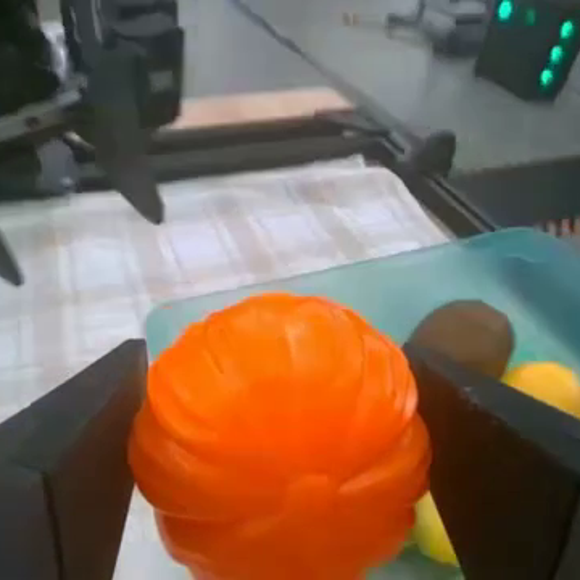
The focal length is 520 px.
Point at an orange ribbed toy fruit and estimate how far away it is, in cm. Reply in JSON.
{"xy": [279, 451], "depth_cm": 7.7}
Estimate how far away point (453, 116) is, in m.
2.753
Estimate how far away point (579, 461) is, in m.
0.060
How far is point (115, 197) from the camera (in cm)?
46.3
